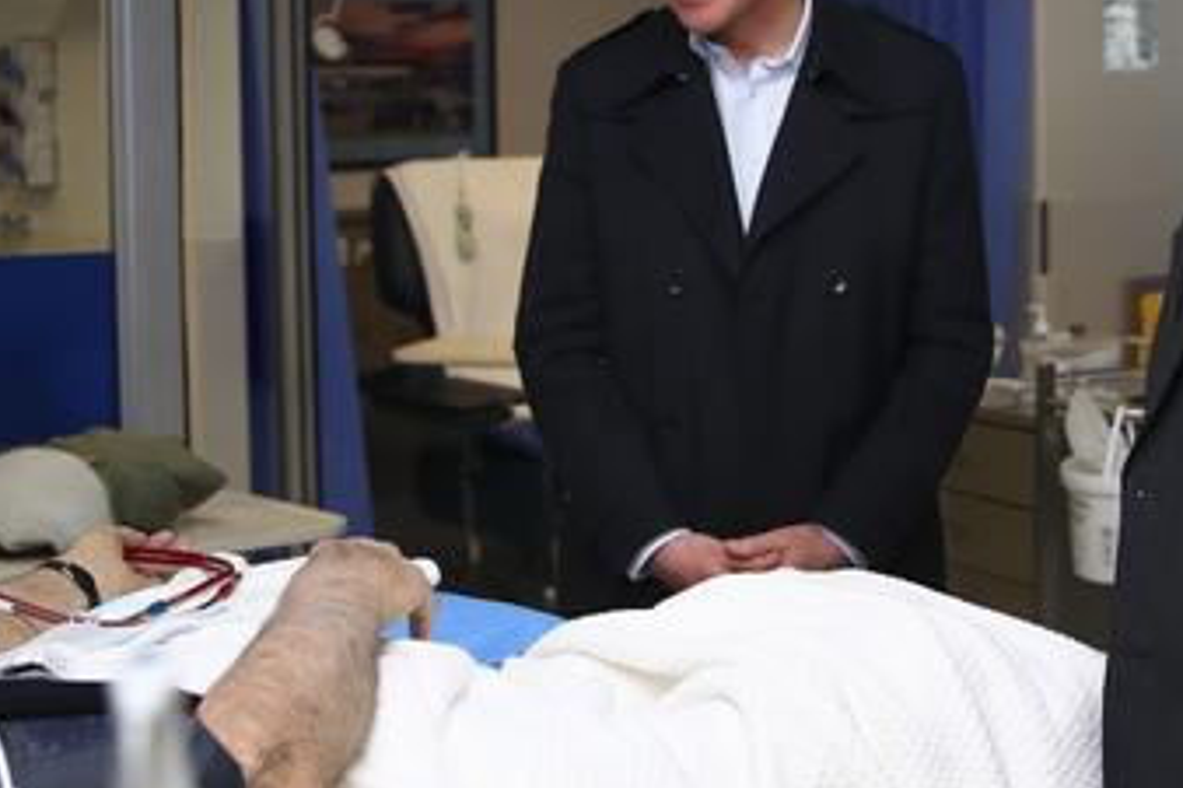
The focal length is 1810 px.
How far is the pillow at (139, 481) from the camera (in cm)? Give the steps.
Opposite edges: (51, 443), (226, 484)
True span ≈ 27.3 cm
Span in pixels = √((226 - 51)² + (484 - 443)²) = 180 px
Depth = focal length × true span / span in pixels = 1810 × 27.3 / 180 = 274.5 cm
